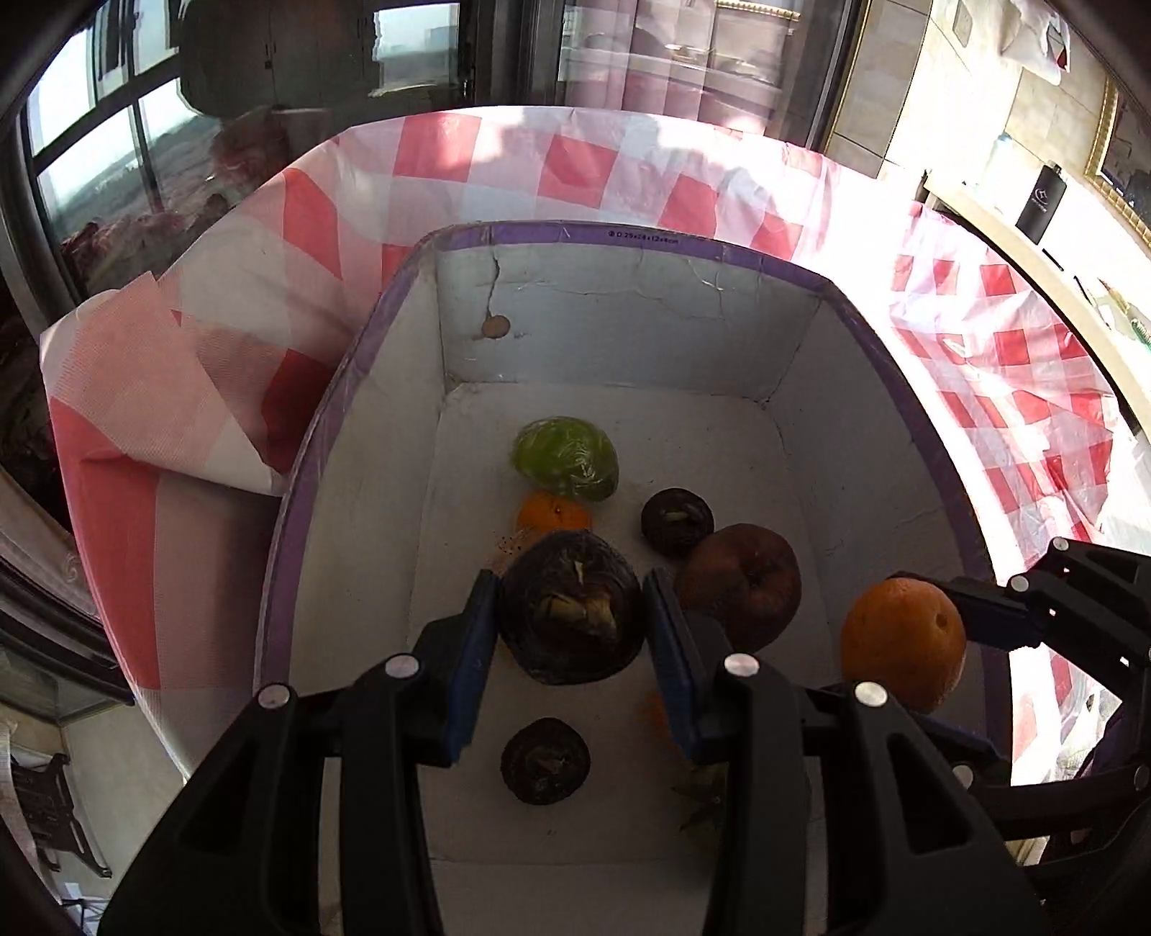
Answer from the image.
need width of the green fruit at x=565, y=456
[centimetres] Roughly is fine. Roughly 5 centimetres.
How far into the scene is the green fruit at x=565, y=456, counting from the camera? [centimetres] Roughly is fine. The green fruit at x=565, y=456 sits about 22 centimetres away.
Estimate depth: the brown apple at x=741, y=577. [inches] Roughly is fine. The brown apple at x=741, y=577 sits about 7 inches away.
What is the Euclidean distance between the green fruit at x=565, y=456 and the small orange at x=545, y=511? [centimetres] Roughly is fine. approx 3 centimetres
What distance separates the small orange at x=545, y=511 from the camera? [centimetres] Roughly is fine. It's about 21 centimetres away.
